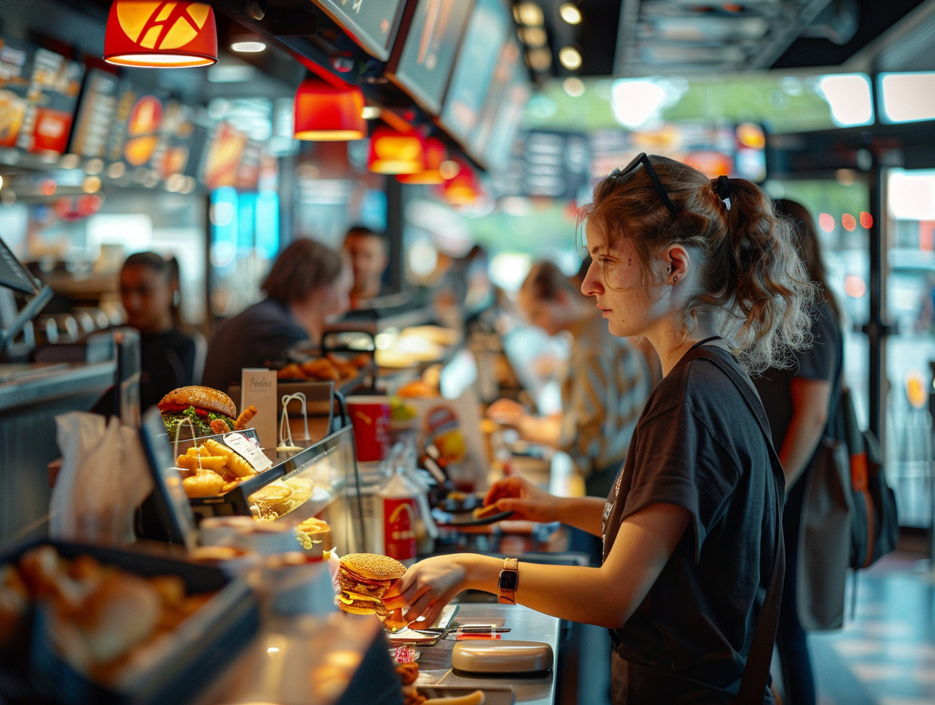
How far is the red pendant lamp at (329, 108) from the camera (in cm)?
326.6
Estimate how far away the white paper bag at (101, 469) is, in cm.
121.1
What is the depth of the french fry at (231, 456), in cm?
179.2
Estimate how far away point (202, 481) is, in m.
1.613
